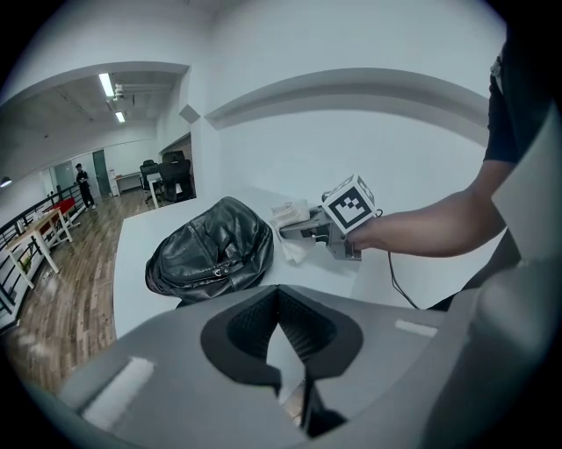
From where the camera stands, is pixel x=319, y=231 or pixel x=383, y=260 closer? pixel x=319, y=231
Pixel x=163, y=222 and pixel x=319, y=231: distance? 63.5 centimetres
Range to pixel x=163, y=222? 48.8 centimetres
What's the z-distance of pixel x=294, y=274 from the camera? 33.1 centimetres
